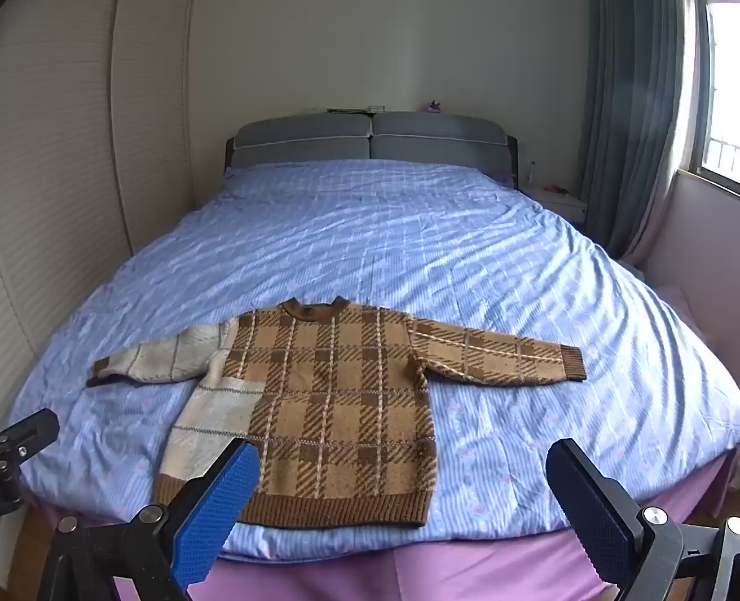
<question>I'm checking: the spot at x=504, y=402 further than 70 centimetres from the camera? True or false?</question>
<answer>False</answer>
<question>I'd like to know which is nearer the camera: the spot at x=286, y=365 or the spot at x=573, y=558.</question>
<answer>spot at x=573, y=558</answer>
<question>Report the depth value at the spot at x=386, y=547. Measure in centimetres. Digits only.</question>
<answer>30.8</answer>
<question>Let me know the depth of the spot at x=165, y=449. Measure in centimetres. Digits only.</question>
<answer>40.3</answer>
